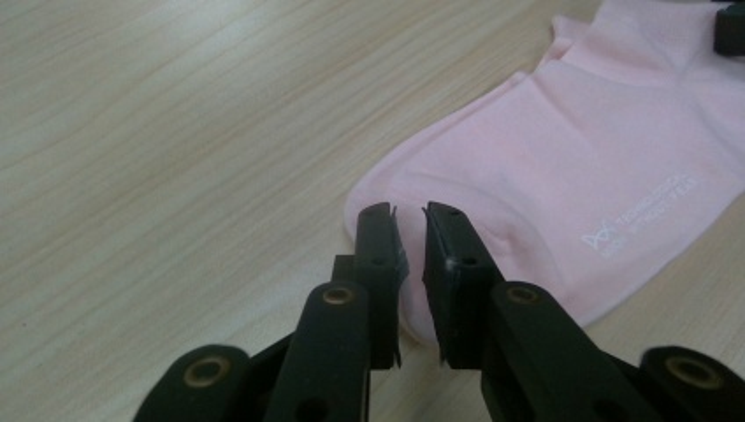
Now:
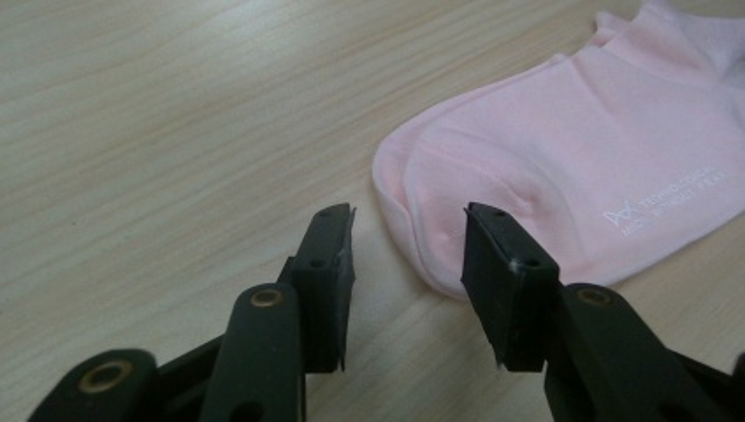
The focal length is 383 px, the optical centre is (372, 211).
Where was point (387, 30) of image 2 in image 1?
[335, 61]
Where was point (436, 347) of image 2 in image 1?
[406, 406]
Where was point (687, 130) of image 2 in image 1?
[654, 140]
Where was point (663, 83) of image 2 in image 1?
[627, 88]
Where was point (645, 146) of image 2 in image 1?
[611, 163]
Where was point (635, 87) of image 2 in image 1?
[597, 96]
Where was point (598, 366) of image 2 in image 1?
on the gripper
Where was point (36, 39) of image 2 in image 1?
out of view
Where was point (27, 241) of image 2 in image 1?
out of view
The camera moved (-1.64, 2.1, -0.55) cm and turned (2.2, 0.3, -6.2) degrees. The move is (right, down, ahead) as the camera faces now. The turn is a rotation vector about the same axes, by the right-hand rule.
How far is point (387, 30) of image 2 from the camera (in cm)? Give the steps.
Same point in image 1: (335, 61)
Lens distortion: small
With the camera's turn undone = (335, 61) rotated by (-2.2, -0.3, 6.2) degrees = (349, 74)
Shift in y = 74 − 30 = 44 px
Pixels from centre = 74 − 211 = -137 px
Depth = (focal length × move down − pixels from centre × move ahead) ÷ shift = (383 × 2.1 − (-137) × (-0.55)) ÷ 44 = (804.3 − 75.35) ÷ 44 = 728.95 ÷ 44 = 16.6 cm
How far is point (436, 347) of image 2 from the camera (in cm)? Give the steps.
Same point in image 1: (406, 406)
Lens distortion: small
With the camera's turn undone = (406, 406) rotated by (-2.2, -0.3, 6.2) degrees = (382, 427)
Shift in y = 427 − 347 = 80 px
Pixels from centre = 427 − 211 = 216 px
Depth = (focal length × move down − pixels from centre × move ahead) ÷ shift = (383 × 2.1 − 216 × (-0.55)) ÷ 80 = (804.3 − (-118.8)) ÷ 80 = 923.1 ÷ 80 = 11.5 cm
